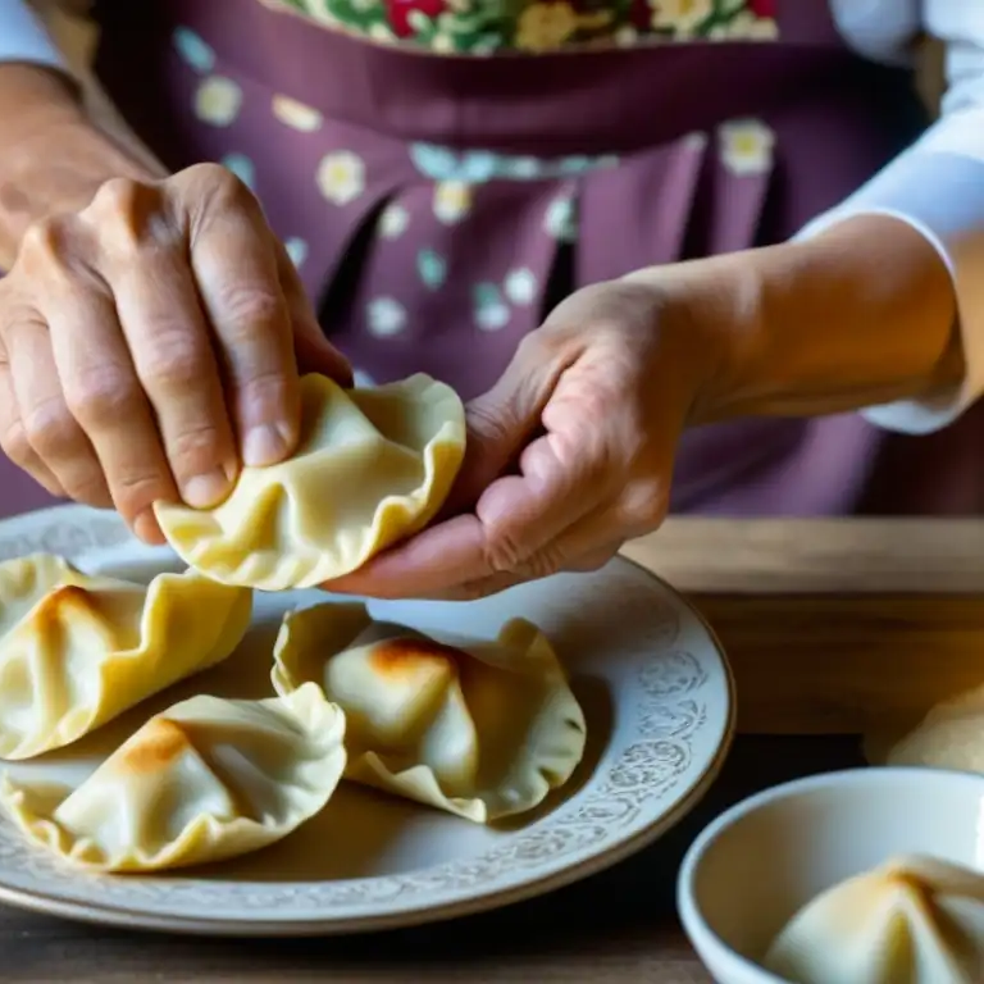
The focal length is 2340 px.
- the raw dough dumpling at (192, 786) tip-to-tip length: 92 mm
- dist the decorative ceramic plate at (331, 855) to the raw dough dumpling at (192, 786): 43 mm
